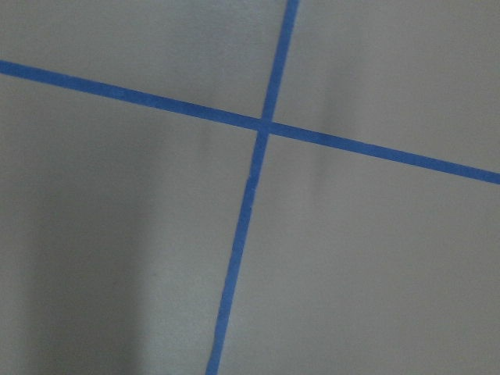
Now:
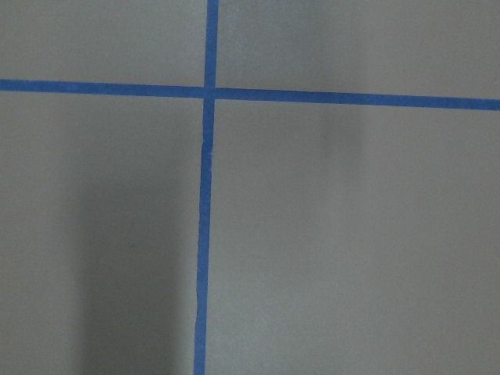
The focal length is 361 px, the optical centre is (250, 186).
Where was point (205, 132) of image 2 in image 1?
[253, 166]
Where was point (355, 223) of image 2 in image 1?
[383, 280]
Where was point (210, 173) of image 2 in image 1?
[251, 209]
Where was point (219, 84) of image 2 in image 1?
[276, 119]
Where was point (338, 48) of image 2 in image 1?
[399, 105]
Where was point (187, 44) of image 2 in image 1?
[250, 71]
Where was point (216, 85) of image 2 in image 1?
[273, 119]
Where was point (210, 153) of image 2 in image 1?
[254, 189]
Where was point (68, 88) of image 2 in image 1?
[114, 93]
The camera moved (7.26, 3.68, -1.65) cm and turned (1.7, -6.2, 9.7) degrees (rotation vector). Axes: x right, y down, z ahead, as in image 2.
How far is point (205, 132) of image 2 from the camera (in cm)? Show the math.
Match in image 1: (253, 166)
Lens distortion: small
Corrected for the turn = (253, 166) rotated by (-1.7, 6.2, -9.7) degrees = (290, 173)
Shift in x = 290 - 205 = 85 px
Pixels from centre = 290 - 250 = 40 px
Depth = (focal length · move right - pixels from centre · move ahead) / shift = (361 · 7.26 - 40 · (-1.65)) / 85 = (2620.86 - (-66)) / 85 = 2686.86 / 85 = 31.6 cm
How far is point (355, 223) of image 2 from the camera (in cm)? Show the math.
Match in image 1: (383, 280)
Lens distortion: small
Corrected for the turn = (383, 280) rotated by (-1.7, 6.2, -9.7) degrees = (446, 268)
Shift in x = 446 - 355 = 91 px
Pixels from centre = 446 - 250 = 196 px
Depth = (focal length · move right - pixels from centre · move ahead) / shift = (361 · 7.26 - 196 · (-1.65)) / 91 = (2620.86 - (-323.4)) / 91 = 2944.26 / 91 = 32.4 cm
